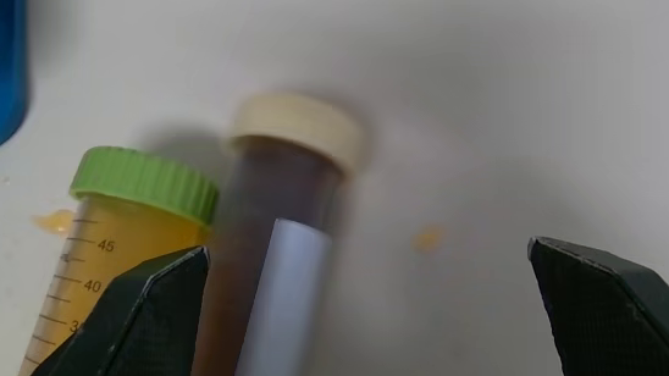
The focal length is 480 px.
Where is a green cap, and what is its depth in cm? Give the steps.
Position in the image: (119, 172)
Edge pixels: (79, 168), (216, 197)
Size in the image = √((216 − 79)² + (197 − 168)²) = 140 px
Real size ≈ 3.5 cm
Depth = focal length × real size ÷ size in the image = 480 × 3.5 ÷ 140 = 12.0 cm
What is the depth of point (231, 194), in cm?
12.5
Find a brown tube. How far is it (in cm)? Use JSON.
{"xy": [289, 181], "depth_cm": 12.1}
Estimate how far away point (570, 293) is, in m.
0.084
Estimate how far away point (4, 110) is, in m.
0.146
